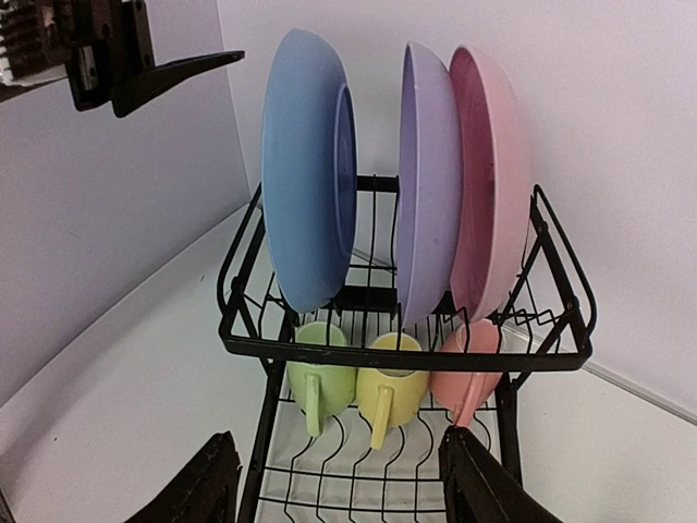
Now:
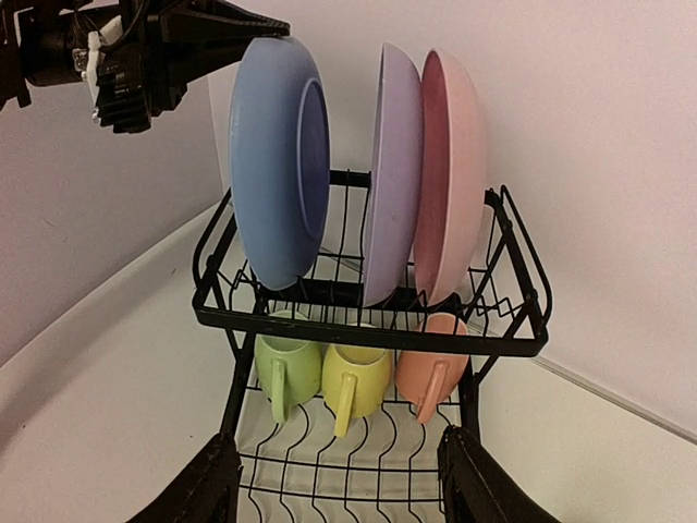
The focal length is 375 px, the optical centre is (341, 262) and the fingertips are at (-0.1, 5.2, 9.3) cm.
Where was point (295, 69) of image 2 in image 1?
[322, 71]
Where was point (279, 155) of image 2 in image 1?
[312, 169]
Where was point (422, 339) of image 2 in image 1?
[462, 360]
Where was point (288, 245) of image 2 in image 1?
[320, 265]
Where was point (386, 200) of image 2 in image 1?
[427, 221]
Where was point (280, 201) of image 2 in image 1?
[315, 220]
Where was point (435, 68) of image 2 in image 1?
[469, 69]
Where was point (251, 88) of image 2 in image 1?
[277, 94]
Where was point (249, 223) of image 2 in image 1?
[284, 245]
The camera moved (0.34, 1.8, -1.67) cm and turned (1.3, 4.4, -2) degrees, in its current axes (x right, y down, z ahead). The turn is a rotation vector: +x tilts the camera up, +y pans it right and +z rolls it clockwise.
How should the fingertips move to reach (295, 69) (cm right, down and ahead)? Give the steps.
Match in image 1: (322, 71)
Lens distortion: too large to triangulate
Estimated depth: about 20.1 cm
Right of the camera: about -2.7 cm
Down from the camera: about -11.4 cm
From the fingertips = (right, down, depth) - fingertips = (-2.7, -11.4, 20.1) - (-0.1, 5.2, 9.3) = (-2.6, -16.6, 10.8) cm
Between the fingers? no
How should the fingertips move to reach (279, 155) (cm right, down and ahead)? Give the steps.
Match in image 1: (312, 169)
Lens distortion: too large to triangulate
Estimated depth: about 19.3 cm
Right of the camera: about -3.3 cm
Down from the camera: about -5.7 cm
From the fingertips = (right, down, depth) - fingertips = (-3.3, -5.7, 19.3) - (-0.1, 5.2, 9.3) = (-3.2, -10.9, 10.0) cm
Between the fingers? no
